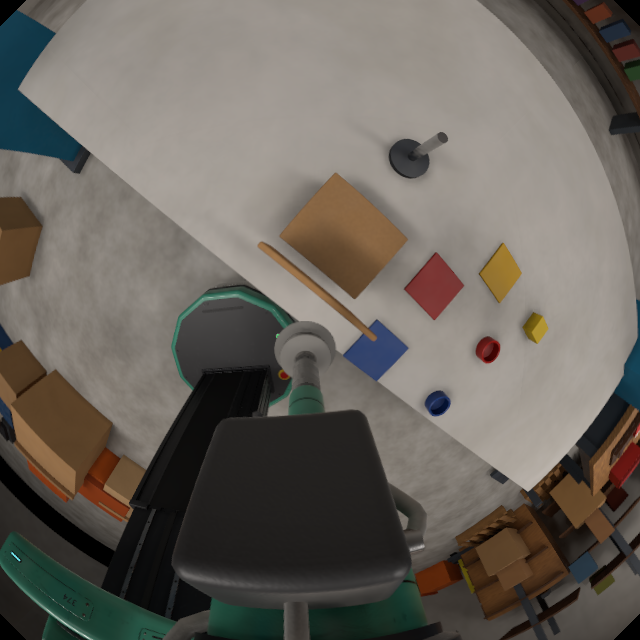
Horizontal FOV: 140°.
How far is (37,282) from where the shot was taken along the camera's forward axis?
1.011 meters

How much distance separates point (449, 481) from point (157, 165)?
2.595 metres

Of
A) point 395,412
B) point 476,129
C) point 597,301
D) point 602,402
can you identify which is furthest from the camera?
point 395,412

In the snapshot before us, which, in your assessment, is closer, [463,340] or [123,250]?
[463,340]

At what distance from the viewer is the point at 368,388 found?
136.7 centimetres

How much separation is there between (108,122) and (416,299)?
70.3cm

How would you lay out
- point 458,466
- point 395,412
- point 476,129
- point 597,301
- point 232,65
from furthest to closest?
point 458,466 > point 395,412 > point 597,301 > point 476,129 > point 232,65

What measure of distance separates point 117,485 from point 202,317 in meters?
1.620

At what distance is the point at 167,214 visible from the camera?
14.48 inches

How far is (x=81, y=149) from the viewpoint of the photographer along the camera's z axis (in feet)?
2.522

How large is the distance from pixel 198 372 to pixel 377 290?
872mm

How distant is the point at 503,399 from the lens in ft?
1.793

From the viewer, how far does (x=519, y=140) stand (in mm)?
347

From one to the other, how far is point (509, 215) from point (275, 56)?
21.11 inches

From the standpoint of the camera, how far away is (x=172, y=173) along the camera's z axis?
0.346 meters

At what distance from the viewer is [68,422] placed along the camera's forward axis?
1059 millimetres

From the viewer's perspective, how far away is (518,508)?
91.61 inches

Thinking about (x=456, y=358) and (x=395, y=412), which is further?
(x=395, y=412)

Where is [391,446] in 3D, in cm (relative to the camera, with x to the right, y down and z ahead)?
(46.8, 82.7, 153.2)

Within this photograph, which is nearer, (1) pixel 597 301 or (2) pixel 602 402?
(1) pixel 597 301

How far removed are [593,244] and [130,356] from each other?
2073 mm

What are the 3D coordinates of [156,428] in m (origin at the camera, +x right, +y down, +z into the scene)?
(-1.079, 0.716, 1.390)

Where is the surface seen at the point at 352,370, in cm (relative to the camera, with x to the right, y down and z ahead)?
(16.7, 26.0, 132.3)
